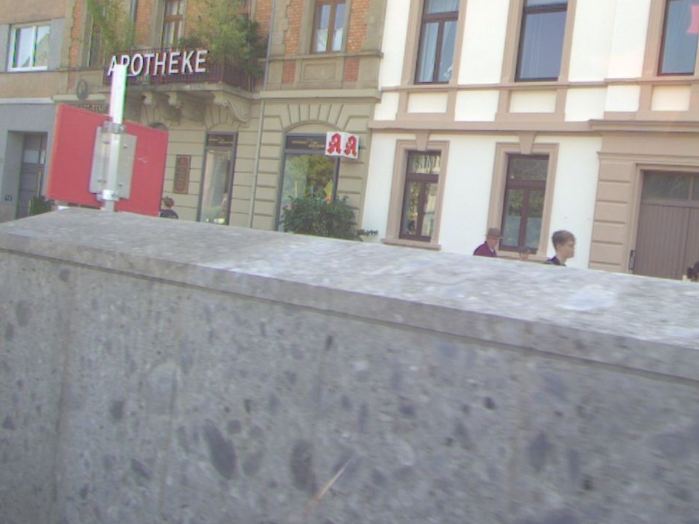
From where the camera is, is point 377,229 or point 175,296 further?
point 377,229

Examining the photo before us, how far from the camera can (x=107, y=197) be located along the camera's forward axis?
373cm

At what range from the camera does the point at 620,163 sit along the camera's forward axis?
1251cm

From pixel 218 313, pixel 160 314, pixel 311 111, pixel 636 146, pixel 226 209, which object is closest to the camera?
pixel 218 313

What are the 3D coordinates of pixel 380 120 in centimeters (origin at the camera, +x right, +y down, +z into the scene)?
(74, -304, 1657)

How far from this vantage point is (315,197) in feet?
64.1

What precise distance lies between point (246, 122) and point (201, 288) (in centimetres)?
1747

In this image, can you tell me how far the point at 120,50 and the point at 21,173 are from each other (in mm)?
8616

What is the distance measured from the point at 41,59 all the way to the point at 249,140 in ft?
37.6

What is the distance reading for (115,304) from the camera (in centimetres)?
255

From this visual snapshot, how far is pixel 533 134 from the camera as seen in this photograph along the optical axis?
1391 centimetres

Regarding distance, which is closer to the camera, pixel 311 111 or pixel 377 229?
pixel 377 229

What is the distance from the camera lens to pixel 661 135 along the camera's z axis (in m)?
12.1

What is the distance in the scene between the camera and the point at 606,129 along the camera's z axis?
41.5ft

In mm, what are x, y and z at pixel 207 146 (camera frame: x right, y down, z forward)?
(-3584, -2912, 20323)

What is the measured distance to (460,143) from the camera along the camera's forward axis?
597 inches

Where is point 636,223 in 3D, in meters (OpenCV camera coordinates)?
(5.17, -0.69, 12.56)

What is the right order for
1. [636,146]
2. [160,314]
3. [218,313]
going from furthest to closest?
1. [636,146]
2. [160,314]
3. [218,313]

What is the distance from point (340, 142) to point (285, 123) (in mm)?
2462

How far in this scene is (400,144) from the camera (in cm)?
1616

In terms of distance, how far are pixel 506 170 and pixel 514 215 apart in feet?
3.37

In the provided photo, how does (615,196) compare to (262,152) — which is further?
(262,152)

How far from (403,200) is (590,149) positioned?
456 cm
